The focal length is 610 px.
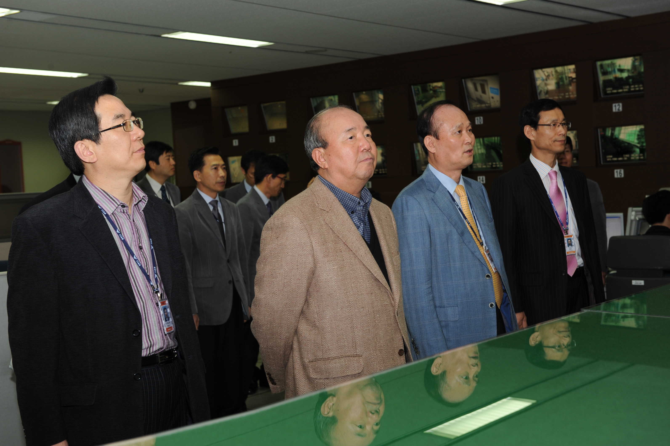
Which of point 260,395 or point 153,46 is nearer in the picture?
point 260,395

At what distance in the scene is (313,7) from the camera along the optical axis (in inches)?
213

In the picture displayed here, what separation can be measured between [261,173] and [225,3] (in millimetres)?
1475

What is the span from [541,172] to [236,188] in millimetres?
4222

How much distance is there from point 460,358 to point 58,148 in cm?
133

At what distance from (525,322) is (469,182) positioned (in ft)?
2.76

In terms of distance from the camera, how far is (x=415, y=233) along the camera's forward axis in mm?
2441

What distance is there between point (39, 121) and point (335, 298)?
1367 centimetres

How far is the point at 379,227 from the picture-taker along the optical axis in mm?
2244

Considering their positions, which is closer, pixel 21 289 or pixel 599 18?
pixel 21 289

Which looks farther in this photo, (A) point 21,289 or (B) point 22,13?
(B) point 22,13

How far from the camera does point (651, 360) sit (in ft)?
4.55

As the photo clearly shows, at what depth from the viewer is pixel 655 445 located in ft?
3.17

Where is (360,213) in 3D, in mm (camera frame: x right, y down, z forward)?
(91, -36, 2213)

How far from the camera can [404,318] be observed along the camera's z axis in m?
2.21

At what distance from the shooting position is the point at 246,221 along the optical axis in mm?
5000

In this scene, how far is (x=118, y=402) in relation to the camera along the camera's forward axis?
68.2 inches

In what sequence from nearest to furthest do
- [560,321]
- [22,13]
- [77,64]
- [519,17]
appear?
[560,321]
[22,13]
[519,17]
[77,64]

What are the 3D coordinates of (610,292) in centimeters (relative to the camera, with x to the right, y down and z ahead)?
(202, 51, 447)

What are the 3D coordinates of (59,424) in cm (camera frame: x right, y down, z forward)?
(-75, 55, 167)

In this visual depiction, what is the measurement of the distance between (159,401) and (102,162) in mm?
739

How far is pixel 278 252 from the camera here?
6.59 ft

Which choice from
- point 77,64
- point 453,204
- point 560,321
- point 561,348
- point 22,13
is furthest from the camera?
point 77,64
